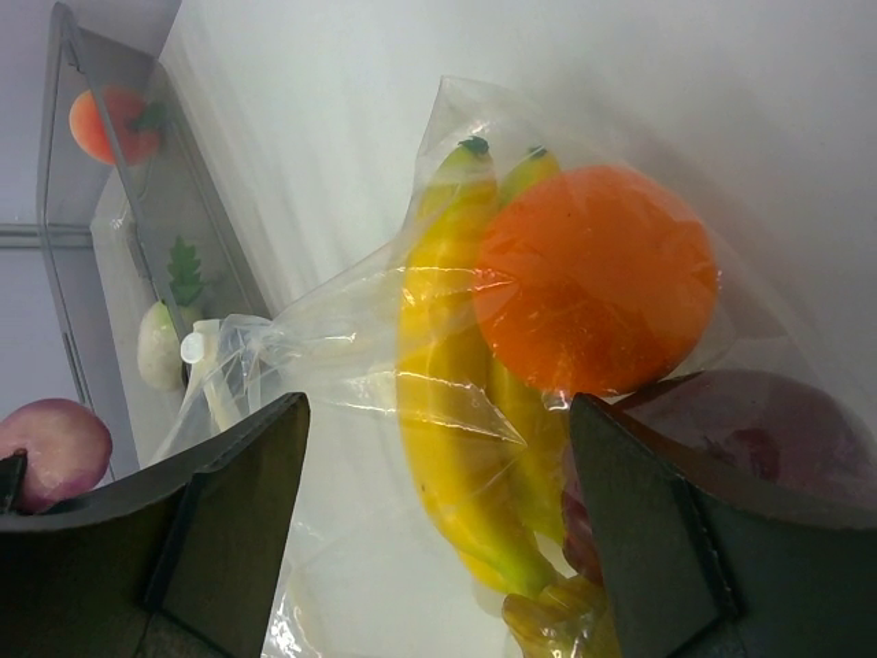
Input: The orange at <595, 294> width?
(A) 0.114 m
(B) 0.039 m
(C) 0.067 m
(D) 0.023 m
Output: (C) 0.067 m
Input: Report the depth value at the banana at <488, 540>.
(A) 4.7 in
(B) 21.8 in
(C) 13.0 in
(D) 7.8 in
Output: (D) 7.8 in
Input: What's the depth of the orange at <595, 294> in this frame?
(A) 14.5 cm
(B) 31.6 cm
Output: (A) 14.5 cm
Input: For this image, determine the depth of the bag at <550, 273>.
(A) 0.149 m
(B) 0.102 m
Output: (A) 0.149 m
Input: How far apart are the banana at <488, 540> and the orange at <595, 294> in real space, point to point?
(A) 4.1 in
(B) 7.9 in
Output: (A) 4.1 in
